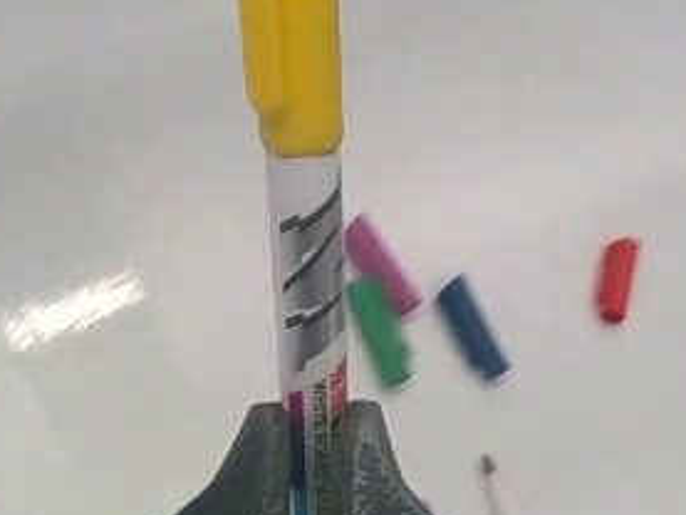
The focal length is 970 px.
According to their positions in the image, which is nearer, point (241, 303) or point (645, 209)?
point (241, 303)

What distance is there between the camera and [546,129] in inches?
17.78

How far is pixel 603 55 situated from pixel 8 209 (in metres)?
0.31

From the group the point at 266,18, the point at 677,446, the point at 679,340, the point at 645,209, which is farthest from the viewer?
the point at 645,209

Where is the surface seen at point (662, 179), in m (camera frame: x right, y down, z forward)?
(0.158, -0.038, 0.469)

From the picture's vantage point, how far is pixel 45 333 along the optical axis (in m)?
0.31

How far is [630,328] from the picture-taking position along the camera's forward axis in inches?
16.32

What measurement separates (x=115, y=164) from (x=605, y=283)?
21.0 centimetres

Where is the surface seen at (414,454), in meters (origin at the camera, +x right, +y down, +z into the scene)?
(0.026, 0.070, 0.343)

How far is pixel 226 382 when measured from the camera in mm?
327

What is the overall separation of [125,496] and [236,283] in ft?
0.28

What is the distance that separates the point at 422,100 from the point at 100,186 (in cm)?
15.4

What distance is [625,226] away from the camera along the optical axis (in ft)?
1.45

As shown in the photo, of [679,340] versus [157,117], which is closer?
[157,117]

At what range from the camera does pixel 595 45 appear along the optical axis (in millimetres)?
496

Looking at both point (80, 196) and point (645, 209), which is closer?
point (80, 196)

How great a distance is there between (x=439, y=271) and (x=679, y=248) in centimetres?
13.8

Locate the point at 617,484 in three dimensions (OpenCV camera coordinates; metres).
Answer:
(0.108, 0.089, 0.374)

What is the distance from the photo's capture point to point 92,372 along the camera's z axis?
310 millimetres

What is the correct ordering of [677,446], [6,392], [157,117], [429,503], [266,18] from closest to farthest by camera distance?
[266,18] → [6,392] → [429,503] → [157,117] → [677,446]

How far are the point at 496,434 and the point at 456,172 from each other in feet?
0.38

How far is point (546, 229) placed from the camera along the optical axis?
1.385 ft

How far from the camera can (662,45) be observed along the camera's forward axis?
520mm
